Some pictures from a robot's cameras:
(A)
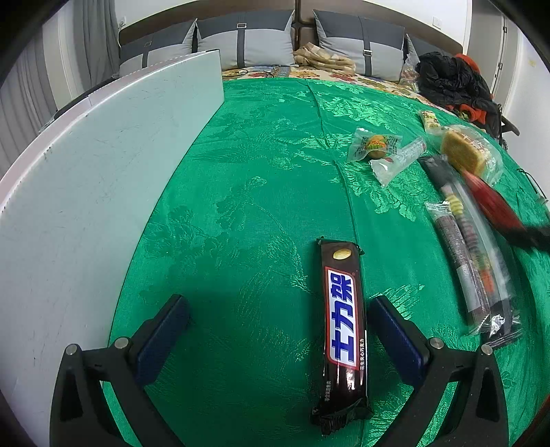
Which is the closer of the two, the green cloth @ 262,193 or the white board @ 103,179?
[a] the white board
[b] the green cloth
[a]
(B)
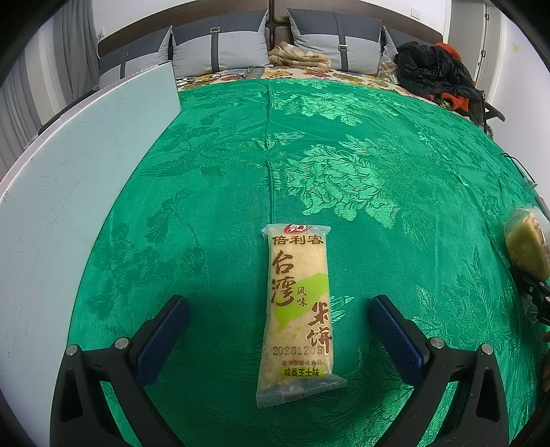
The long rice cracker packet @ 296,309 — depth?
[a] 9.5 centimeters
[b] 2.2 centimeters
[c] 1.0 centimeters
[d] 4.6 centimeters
[a]
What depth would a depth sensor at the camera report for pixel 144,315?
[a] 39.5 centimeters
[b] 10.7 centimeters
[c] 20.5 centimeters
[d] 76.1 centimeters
[b]
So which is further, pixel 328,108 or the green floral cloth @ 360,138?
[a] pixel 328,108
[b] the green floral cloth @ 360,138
[a]
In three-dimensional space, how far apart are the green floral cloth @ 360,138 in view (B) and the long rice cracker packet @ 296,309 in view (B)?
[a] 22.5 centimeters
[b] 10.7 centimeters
[a]
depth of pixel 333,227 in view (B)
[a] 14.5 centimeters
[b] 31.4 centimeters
[a]
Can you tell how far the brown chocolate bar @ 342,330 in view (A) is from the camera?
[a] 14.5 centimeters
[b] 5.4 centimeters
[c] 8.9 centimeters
[c]
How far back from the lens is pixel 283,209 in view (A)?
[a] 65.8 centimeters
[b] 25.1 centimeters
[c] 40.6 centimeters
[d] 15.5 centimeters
[d]
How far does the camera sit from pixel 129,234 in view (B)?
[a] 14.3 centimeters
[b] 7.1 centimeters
[a]
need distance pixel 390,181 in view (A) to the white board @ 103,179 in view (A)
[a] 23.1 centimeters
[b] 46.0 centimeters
[a]
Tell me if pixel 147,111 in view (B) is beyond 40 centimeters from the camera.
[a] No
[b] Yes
[a]
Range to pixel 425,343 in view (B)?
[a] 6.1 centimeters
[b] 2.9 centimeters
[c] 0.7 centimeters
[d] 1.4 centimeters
[a]
